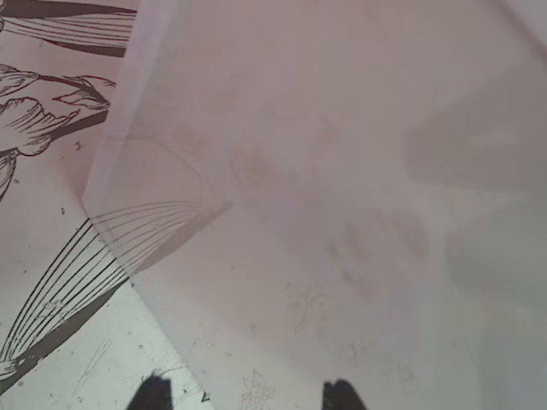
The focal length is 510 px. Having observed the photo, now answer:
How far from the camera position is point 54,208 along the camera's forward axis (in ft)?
0.79

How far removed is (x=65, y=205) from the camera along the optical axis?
0.799ft

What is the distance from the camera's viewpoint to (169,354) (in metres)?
0.24

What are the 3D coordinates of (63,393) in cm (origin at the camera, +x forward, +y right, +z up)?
(23.2, -9.1, -7.5)

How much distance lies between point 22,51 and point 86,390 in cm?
15.7

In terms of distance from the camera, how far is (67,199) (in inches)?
9.61

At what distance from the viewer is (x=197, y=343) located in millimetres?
223

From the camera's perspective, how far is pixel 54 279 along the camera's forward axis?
238mm

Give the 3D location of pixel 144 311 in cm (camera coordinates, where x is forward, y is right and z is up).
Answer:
(24.4, -6.0, -4.4)

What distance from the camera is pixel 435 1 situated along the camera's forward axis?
2.74 inches

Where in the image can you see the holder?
(413, 147)

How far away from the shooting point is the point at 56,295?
0.24 meters
